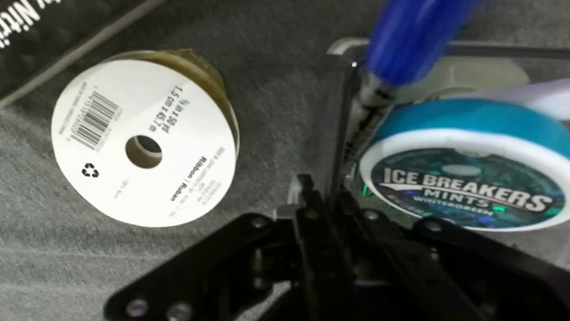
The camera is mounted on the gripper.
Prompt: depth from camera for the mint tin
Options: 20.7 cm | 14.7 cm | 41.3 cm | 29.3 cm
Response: 14.7 cm

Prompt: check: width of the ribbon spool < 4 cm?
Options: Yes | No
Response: No

